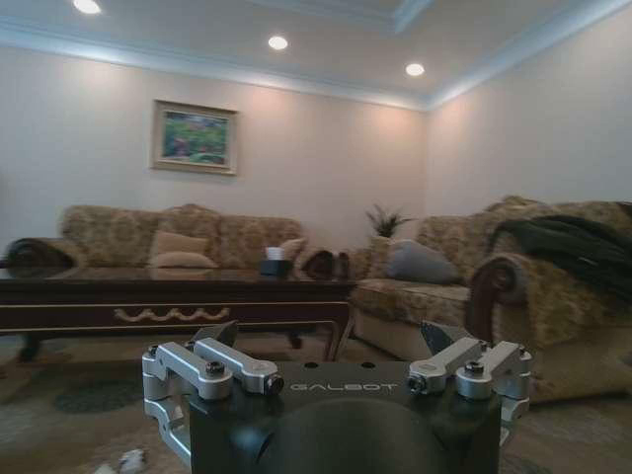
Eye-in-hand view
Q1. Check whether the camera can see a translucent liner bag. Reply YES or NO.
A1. NO

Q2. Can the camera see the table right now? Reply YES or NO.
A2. YES

